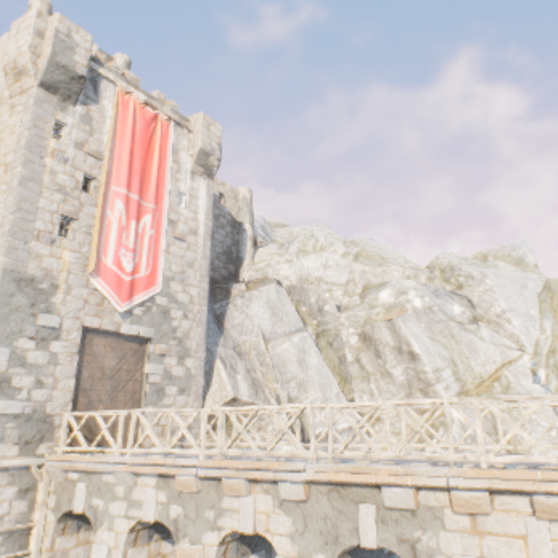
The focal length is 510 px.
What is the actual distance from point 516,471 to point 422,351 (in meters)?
18.8

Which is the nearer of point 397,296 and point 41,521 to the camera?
point 41,521

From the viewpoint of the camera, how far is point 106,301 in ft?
61.6

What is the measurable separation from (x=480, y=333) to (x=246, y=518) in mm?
20090

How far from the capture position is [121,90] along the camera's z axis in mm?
20336

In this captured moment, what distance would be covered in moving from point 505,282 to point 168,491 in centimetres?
2487

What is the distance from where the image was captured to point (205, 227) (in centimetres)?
2361

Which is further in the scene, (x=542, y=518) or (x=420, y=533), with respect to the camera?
(x=420, y=533)

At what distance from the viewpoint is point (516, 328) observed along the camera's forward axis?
2808cm

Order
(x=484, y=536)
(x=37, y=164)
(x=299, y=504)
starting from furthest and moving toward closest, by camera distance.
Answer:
(x=37, y=164), (x=299, y=504), (x=484, y=536)

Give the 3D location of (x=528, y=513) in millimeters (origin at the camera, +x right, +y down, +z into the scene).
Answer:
(4220, 3913, 8882)

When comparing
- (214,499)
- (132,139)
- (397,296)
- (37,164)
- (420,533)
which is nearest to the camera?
(420,533)

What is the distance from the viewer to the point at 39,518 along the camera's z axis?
1571 cm

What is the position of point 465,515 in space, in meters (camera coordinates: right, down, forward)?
(3.34, 4.16, 9.44)

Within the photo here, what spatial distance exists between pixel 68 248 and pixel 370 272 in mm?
19517

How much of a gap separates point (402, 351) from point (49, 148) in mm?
19486

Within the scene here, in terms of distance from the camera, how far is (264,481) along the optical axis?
1195 centimetres

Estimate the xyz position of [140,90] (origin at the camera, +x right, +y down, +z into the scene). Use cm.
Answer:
(-583, -804, 2145)

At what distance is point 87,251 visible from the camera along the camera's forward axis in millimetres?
18338

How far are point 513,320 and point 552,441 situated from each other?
6706mm

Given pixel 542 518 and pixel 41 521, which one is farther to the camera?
pixel 41 521

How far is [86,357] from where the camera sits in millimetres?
18027

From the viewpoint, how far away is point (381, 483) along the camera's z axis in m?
10.1
